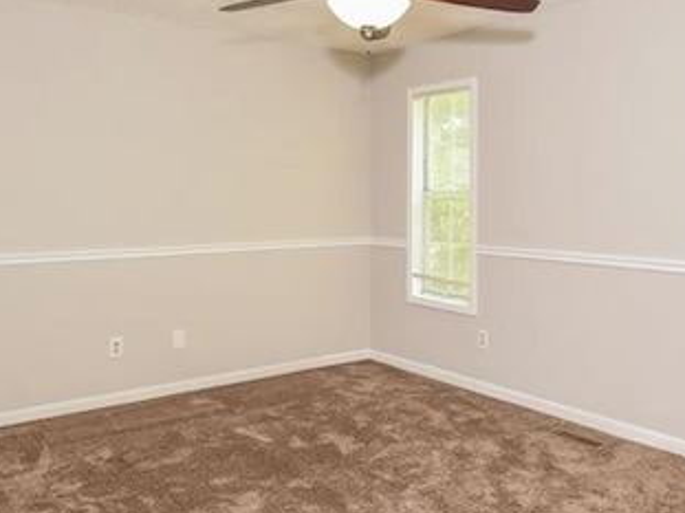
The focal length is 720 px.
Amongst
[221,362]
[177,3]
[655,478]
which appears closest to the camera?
[655,478]

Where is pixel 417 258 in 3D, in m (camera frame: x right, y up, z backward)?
(0.57, -0.01, -5.32)

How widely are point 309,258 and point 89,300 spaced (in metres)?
1.61

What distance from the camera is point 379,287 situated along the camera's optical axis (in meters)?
5.63

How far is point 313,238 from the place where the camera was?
5435mm

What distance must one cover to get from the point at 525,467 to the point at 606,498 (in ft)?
1.45

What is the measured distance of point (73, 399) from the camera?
446 cm

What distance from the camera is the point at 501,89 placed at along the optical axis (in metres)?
4.48

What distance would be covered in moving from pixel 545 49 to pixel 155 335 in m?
3.05

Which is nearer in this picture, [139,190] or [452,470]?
[452,470]

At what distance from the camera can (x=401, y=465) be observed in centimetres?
352

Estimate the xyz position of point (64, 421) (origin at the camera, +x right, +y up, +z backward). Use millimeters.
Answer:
(-1582, -939, -4278)

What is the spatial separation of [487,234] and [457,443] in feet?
4.82

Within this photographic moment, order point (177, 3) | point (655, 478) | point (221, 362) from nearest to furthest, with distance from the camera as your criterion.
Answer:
point (655, 478) → point (177, 3) → point (221, 362)

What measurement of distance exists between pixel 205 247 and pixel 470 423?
2.11 meters

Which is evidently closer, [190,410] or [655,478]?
[655,478]

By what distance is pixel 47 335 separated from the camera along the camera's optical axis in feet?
14.3

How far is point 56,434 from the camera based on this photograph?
405cm

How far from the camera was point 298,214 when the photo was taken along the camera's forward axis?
5350 mm

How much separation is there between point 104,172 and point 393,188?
2094mm

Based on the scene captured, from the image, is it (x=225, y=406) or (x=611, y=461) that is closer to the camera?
(x=611, y=461)

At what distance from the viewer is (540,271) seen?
432 cm

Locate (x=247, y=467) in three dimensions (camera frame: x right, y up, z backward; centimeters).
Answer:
(-45, -101, -355)
